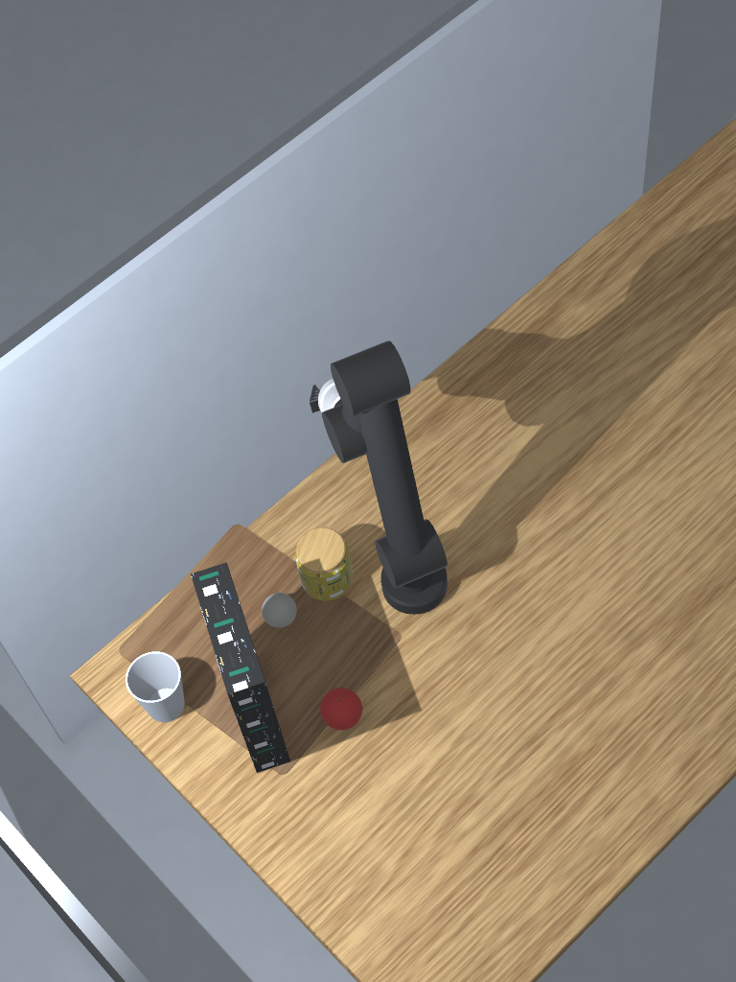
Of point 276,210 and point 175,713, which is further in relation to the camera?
point 276,210

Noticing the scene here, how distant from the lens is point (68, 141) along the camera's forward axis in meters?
4.41

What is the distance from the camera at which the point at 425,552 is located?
252.8 cm

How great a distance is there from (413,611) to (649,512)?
43.2cm

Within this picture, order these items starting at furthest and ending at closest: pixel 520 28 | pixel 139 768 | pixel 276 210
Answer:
pixel 139 768, pixel 520 28, pixel 276 210

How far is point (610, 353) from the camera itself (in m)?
2.87

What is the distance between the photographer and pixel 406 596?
102.84 inches

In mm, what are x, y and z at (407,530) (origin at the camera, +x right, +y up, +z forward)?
(61, -61, 2484)

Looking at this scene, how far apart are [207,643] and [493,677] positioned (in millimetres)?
466

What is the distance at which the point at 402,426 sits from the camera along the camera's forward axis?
2358mm

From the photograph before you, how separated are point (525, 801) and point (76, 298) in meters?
2.16

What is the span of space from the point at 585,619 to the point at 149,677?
70.0cm

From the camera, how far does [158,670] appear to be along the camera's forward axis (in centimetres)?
255.2

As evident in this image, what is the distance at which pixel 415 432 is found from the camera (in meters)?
2.82

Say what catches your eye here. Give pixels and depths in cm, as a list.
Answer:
- ball (279, 610): 259.4 cm
- cup (156, 685): 258.1 cm

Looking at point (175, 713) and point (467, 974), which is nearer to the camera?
point (467, 974)

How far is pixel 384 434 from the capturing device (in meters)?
2.34

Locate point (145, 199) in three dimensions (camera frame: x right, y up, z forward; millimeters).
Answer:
(-588, 768, 4277)
